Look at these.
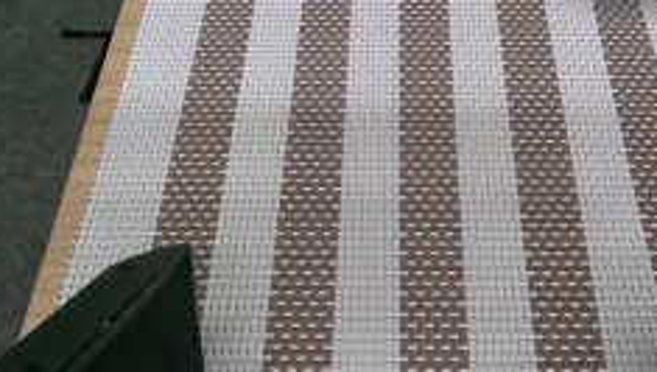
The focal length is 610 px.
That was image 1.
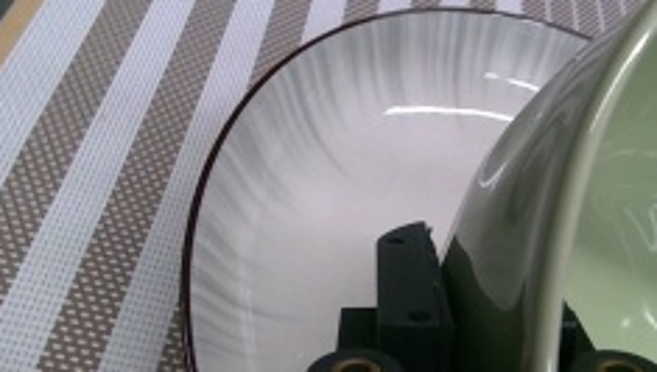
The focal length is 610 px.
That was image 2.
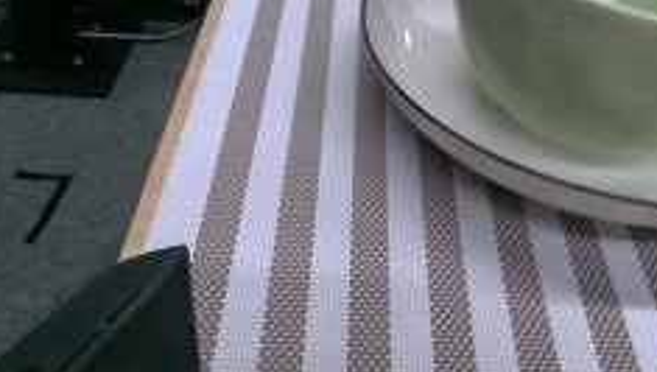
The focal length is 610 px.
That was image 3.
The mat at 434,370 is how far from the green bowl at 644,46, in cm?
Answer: My estimate is 9.7cm.
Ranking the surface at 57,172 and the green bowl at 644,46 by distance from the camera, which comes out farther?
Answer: The surface at 57,172, it's more distant.
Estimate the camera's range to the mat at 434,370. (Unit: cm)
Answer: Approximately 15.2cm.
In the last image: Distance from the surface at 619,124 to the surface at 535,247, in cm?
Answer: Just about 4.4cm.
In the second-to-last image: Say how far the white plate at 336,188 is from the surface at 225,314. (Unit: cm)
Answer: That's roughly 5.1cm.
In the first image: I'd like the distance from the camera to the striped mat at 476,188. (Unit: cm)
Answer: Its depth is about 11.5cm.
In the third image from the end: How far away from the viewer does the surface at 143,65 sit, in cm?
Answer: Close to 14.1cm.
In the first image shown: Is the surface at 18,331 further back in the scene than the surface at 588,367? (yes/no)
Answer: Yes
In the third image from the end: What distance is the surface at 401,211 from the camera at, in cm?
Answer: Roughly 11.4cm.
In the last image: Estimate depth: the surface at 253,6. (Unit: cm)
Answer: Approximately 28.5cm.
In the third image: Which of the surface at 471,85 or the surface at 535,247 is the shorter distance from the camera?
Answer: That would be the surface at 535,247.
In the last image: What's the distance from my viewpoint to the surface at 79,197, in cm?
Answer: Close to 111.6cm.
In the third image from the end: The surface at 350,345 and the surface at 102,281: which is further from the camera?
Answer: That would be the surface at 350,345.
